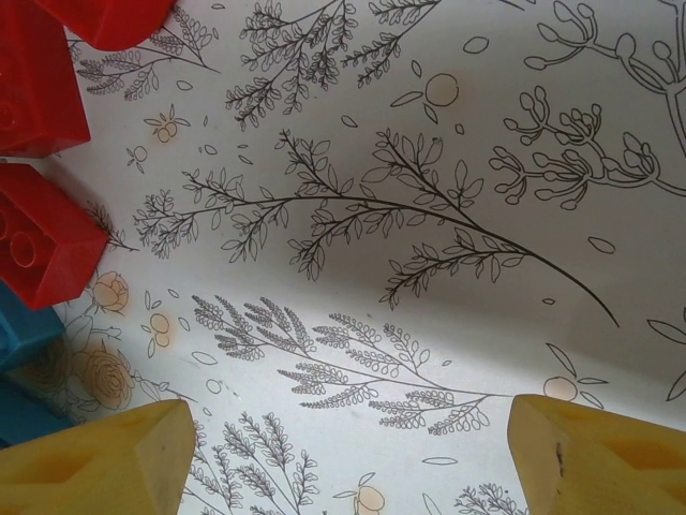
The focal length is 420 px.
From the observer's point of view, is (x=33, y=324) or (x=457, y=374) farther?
(x=33, y=324)

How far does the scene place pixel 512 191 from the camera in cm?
11.3

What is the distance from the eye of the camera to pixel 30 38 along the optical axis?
0.142 m

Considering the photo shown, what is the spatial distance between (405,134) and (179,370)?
12.1 cm

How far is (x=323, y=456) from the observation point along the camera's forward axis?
5.76 inches

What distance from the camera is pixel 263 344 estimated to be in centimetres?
14.7

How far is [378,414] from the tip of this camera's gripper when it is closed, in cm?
4.7

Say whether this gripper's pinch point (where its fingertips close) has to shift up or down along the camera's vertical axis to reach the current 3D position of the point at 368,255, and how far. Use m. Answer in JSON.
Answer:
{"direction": "up", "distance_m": 0.036}

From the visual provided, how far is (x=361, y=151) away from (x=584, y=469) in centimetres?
9.4

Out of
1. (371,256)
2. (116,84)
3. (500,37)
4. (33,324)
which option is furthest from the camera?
(33,324)

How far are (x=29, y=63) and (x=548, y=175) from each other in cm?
17.0

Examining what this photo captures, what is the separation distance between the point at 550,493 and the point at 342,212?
0.087 meters

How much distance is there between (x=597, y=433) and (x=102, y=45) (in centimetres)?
15.8

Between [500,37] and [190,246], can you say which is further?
[190,246]

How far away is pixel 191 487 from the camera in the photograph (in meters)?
0.170

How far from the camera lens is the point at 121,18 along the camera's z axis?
123mm

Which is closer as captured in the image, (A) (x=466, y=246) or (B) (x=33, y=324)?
(A) (x=466, y=246)

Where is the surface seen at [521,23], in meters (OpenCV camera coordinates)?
(0.045, -0.060, 0.106)

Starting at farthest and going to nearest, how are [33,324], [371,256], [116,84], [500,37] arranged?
[33,324], [116,84], [371,256], [500,37]

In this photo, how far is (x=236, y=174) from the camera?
14.0 centimetres

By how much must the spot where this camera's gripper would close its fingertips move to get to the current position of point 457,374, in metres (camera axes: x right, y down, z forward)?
(0.032, 0.000, 0.033)

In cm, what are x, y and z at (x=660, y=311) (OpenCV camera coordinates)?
(8.0, 1.4, 10.6)

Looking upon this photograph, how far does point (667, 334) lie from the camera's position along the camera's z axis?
0.106 meters

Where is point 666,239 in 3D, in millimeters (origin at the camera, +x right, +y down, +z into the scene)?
(79, -4, 103)

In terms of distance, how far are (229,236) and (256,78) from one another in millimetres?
52

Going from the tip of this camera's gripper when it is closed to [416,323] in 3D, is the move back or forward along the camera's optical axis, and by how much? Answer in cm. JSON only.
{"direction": "forward", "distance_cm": 3.4}

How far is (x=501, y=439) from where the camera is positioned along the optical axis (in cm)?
12.4
